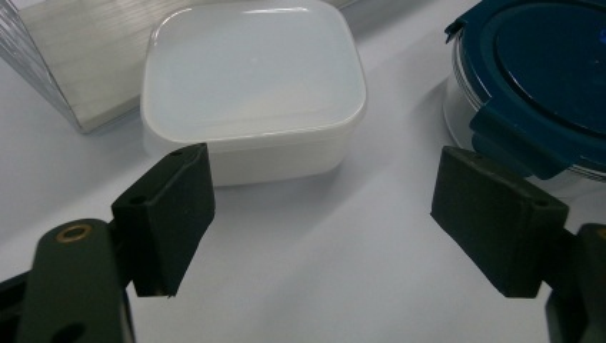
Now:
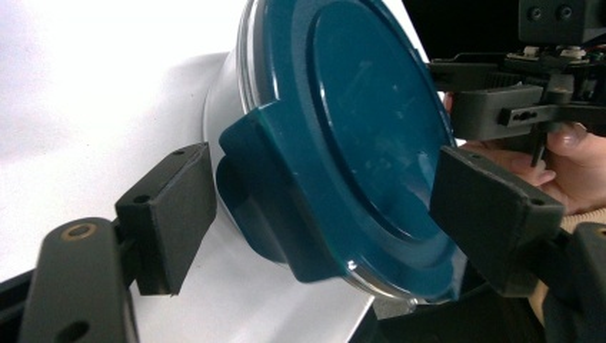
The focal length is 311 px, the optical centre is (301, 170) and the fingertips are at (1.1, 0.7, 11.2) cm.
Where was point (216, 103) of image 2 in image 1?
[451, 112]
